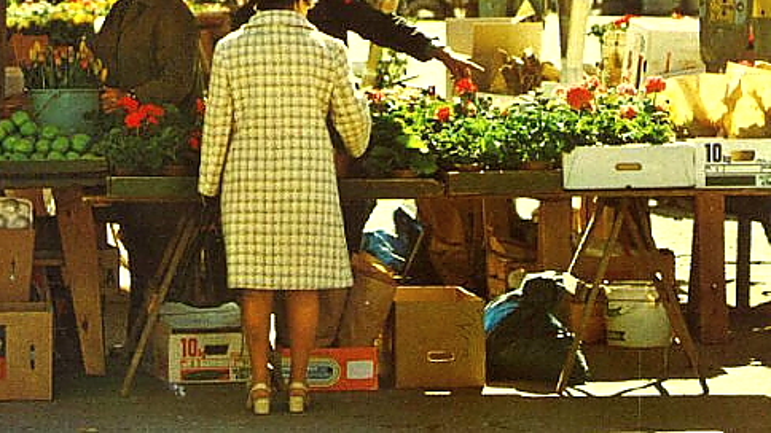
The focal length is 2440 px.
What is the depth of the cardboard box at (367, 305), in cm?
941.4
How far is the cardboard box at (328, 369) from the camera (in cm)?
937.5
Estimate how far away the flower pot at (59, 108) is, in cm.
977.3
